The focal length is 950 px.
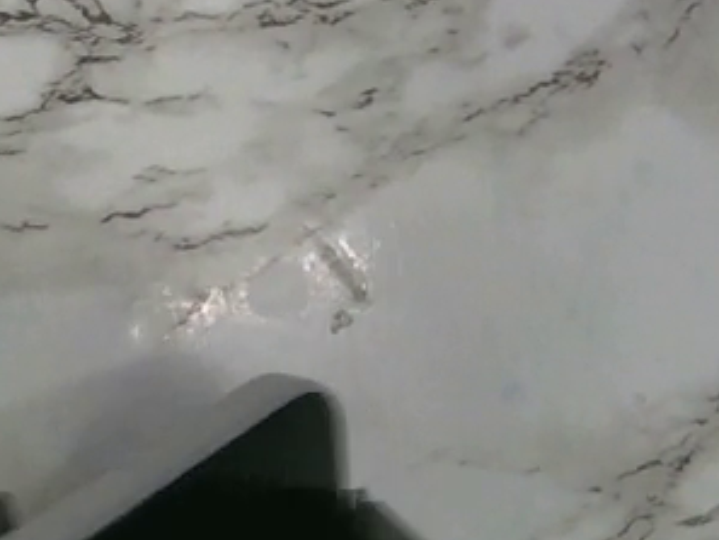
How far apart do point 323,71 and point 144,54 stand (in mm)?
33

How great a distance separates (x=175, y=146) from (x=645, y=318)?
3.98 inches

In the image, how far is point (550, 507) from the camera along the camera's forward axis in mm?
196

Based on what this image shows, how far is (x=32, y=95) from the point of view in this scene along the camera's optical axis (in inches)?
6.56

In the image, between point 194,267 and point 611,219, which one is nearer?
point 194,267

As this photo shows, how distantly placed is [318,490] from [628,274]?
0.082 metres

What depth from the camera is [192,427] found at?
0.167 meters

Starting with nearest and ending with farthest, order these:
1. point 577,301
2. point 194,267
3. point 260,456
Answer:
point 260,456 < point 194,267 < point 577,301

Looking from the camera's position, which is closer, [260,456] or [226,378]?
[260,456]

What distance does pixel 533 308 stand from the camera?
0.196 meters

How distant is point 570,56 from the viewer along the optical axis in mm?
200

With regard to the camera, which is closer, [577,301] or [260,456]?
[260,456]

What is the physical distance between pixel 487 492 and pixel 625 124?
0.078 meters

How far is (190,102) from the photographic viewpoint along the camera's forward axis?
0.576 ft

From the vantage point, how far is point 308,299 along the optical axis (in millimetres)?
182

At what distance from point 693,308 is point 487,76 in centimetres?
6.4

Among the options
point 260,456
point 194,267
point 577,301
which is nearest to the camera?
point 260,456

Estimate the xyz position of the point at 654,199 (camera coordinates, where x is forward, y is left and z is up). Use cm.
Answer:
(20.5, -5.9, 1.3)

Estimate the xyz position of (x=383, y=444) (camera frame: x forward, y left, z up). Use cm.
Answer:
(18.5, -0.5, -3.4)

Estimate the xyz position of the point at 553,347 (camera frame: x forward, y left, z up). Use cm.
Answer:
(19.7, -3.8, -1.6)

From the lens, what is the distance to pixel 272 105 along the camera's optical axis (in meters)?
0.180

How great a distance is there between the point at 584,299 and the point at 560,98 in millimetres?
40

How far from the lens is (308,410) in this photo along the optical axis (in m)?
0.165
